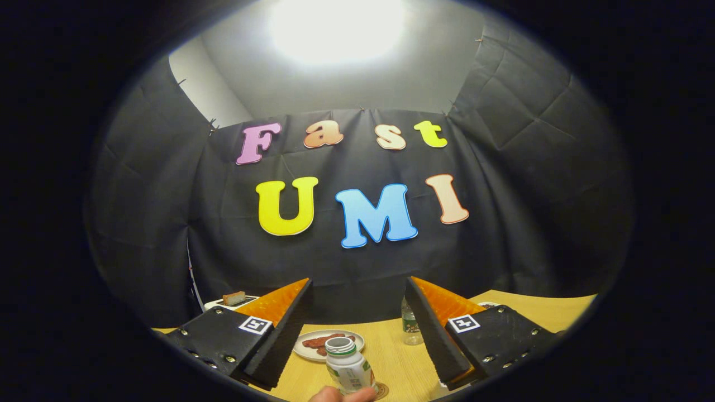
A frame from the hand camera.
Seen from the camera, the spot at (276, 295) lies at a depth of 4.1 in.
Comparing the spot at (429, 153) with the spot at (516, 212), the object at greater depth is the spot at (429, 153).
Of the spot at (392, 286) and the spot at (271, 148), the shallower in depth is the spot at (392, 286).
Along the camera's viewing axis, the spot at (349, 248) is 28.5 in out.
The vector from the spot at (276, 295) to the spot at (429, 153) has a length of 41.3 in.
The distance from the spot at (349, 248) to the spot at (392, 286) is 10.0 in.
